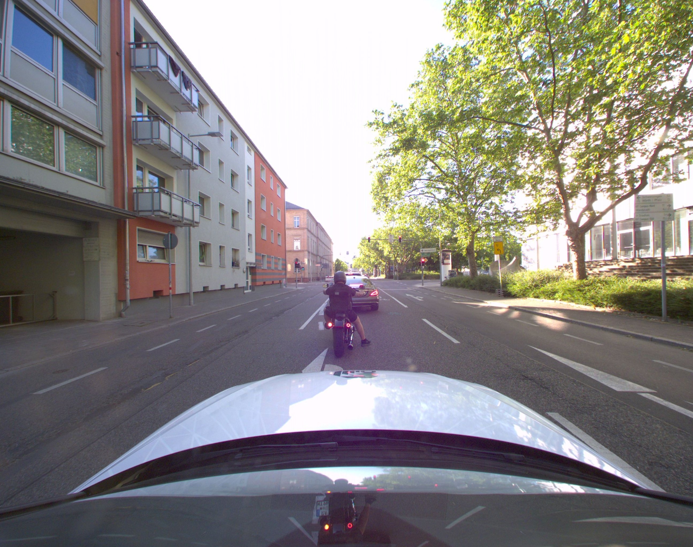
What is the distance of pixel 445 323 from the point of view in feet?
25.6

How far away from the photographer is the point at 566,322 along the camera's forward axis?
7.95 m

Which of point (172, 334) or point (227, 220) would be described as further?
point (227, 220)

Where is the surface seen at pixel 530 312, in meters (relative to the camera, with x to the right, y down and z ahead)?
(6.93, 1.55, 10.05)

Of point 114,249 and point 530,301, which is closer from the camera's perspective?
point 114,249

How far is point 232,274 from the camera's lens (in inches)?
708

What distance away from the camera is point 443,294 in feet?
60.5

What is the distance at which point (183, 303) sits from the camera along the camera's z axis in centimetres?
1313

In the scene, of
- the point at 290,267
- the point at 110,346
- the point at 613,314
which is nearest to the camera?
the point at 110,346

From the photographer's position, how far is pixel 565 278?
11629 mm

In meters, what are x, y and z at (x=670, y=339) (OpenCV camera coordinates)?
(6.93, 1.44, 5.64)

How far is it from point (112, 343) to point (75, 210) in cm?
455

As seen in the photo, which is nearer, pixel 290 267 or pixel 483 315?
pixel 483 315

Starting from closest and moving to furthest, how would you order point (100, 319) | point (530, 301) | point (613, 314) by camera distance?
point (613, 314)
point (100, 319)
point (530, 301)

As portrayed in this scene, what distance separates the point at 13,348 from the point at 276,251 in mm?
22677

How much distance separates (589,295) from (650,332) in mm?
3966

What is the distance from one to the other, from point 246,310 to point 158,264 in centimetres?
419

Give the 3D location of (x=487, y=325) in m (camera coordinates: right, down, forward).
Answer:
(3.90, 1.53, 7.43)

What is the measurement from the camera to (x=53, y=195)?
665 cm

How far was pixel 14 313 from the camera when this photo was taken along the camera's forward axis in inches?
311

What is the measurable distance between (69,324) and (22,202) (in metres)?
3.72

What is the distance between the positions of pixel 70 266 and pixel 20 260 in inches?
70.9

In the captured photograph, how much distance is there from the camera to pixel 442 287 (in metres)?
24.1
